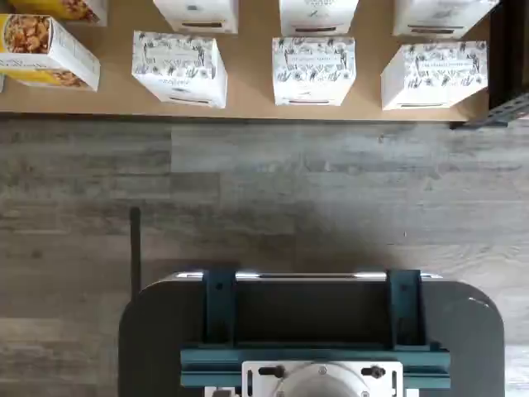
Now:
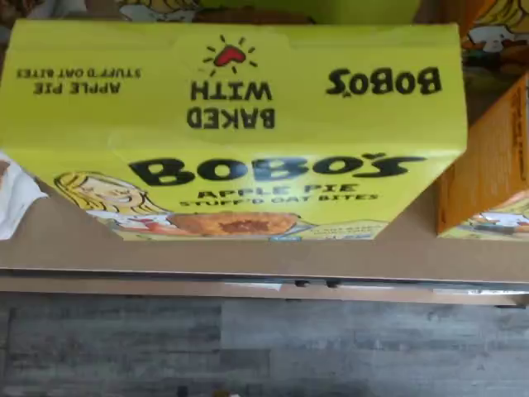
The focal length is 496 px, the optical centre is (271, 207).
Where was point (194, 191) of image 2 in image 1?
out of view
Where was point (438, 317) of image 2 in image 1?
[389, 139]
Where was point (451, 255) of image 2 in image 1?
out of view
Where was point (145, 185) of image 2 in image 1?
out of view
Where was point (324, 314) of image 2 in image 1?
[274, 139]
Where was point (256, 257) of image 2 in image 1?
out of view
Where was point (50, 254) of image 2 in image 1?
out of view
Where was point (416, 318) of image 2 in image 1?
[367, 141]
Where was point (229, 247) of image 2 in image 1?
out of view
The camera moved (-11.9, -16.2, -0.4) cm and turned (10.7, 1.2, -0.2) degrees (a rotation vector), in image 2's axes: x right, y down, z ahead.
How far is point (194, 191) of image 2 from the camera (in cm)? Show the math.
Match in image 1: out of view, so can't triangulate
Estimated depth ≈ 20.1 cm
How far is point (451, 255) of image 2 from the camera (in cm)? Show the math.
Match in image 1: out of view, so can't triangulate
Estimated depth ≈ 30.3 cm
